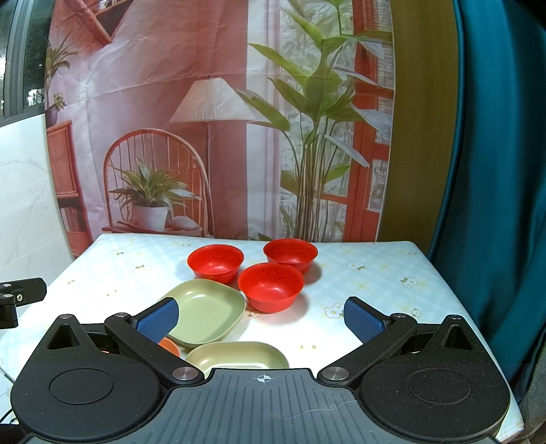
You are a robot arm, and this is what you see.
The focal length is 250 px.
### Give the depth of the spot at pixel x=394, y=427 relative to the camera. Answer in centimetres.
That's 4 centimetres.

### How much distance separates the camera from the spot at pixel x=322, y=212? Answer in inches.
28 inches, roughly.

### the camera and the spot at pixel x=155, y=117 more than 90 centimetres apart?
No

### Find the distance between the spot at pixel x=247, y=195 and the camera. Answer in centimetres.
73 centimetres from the camera.

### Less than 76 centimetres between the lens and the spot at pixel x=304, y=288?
Yes

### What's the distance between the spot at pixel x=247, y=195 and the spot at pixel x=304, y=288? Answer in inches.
Close to 13 inches.

